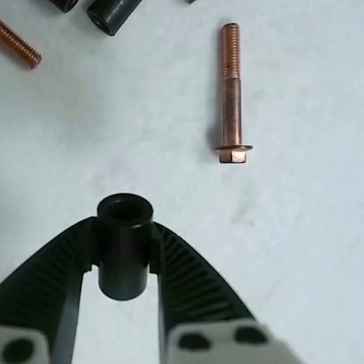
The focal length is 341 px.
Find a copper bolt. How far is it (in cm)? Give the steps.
Pixel: (232, 91)
Edges: (233, 23), (233, 162)
Size in the image = 162 - 23 = 139 px
Actual size: about 7.3 cm
Distance from the camera = focal length * actual size / size in the image = 341 * 7.3 / 139 = 17.9 cm
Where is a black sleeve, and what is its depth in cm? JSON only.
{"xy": [124, 262], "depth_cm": 12.5}
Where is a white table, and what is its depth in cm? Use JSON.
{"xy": [0, 168], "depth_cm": 18.2}
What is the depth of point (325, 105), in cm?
19.8
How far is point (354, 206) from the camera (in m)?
0.21
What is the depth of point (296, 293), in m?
0.21
